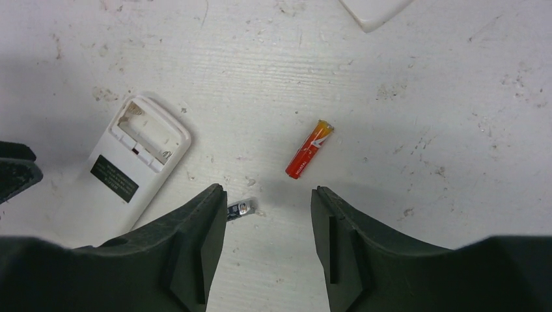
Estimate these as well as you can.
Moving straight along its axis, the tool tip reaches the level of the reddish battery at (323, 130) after 47 millimetres.
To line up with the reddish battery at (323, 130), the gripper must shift right.
